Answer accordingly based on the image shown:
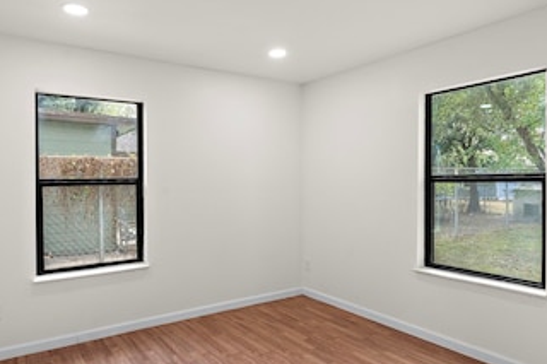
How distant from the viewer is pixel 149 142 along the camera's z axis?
3.68m

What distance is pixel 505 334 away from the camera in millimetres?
3059

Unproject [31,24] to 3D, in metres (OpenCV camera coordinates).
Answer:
(-1.78, -1.15, 2.85)

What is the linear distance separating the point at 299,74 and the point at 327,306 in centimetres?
251

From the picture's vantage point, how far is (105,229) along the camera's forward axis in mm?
3551

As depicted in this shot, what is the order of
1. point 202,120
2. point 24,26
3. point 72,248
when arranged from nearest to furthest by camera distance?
1. point 24,26
2. point 72,248
3. point 202,120

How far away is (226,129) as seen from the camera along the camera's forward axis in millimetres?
4233

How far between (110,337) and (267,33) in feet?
9.39

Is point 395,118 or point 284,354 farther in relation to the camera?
point 395,118

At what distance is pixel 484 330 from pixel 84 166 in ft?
11.3

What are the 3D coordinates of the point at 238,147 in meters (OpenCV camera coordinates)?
(-0.40, -0.37, 4.33)

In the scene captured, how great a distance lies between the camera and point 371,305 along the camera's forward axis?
13.3 feet

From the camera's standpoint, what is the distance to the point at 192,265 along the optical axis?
13.1ft

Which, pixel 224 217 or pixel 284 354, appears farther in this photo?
pixel 224 217

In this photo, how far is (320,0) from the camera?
2.68 meters

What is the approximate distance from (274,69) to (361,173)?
139cm

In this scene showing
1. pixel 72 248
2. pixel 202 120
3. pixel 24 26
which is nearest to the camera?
pixel 24 26

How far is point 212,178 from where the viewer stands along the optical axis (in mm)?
4135

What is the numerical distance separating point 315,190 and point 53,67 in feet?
9.48

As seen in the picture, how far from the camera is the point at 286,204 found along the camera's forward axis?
474 cm

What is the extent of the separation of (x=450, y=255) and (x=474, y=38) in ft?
5.72

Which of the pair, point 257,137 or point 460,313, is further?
point 257,137

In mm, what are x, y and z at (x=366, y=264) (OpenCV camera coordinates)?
(887, 801, 4086)
